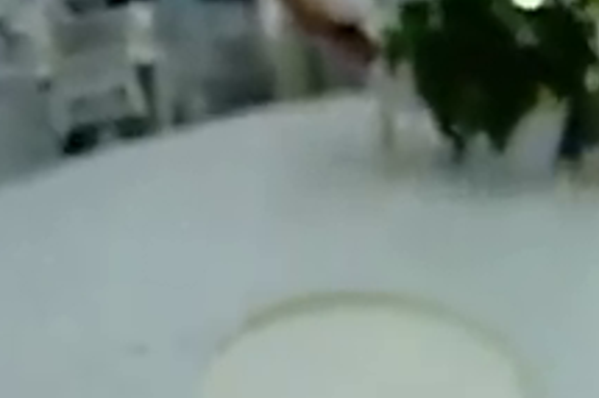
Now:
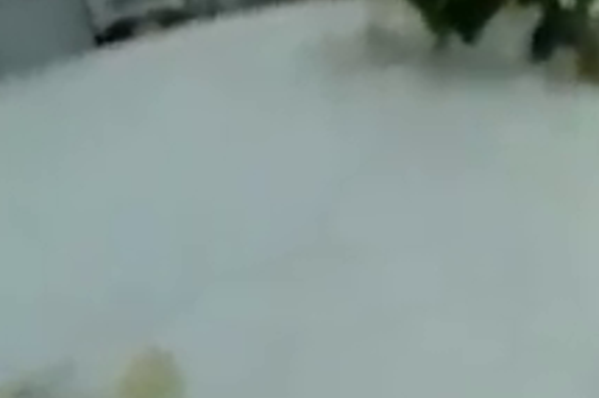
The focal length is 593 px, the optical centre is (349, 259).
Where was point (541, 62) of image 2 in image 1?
[569, 165]
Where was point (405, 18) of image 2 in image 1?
[411, 118]
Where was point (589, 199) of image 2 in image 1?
out of view
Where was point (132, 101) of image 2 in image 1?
[116, 226]
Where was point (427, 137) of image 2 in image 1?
[487, 267]
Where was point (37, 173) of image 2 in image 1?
[8, 323]
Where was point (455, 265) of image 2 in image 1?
out of view
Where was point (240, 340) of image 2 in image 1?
out of view
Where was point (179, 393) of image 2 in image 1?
out of view
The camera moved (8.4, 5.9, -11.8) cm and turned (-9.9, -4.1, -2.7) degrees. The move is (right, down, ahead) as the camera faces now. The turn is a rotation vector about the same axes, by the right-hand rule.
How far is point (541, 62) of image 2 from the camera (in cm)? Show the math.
Same point in image 1: (569, 165)
Lens distortion: too large to triangulate
Depth by eye ≈ 91.6 cm
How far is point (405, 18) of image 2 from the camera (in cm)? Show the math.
Same point in image 1: (411, 118)
Lens distortion: too large to triangulate
Depth by eye ≈ 98.4 cm
